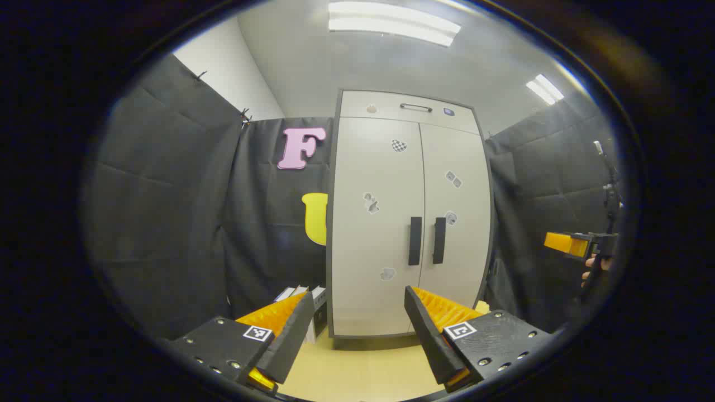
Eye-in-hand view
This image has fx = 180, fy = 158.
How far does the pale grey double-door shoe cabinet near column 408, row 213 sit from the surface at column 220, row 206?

Approx. 0.973 m

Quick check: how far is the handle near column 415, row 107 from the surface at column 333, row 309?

Approx. 0.822 m

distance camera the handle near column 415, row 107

Approx. 0.531 m

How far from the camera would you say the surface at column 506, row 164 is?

Approx. 0.800 m

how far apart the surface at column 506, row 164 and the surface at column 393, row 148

Approx. 0.875 m

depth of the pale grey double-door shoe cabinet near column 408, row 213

Approx. 0.497 m

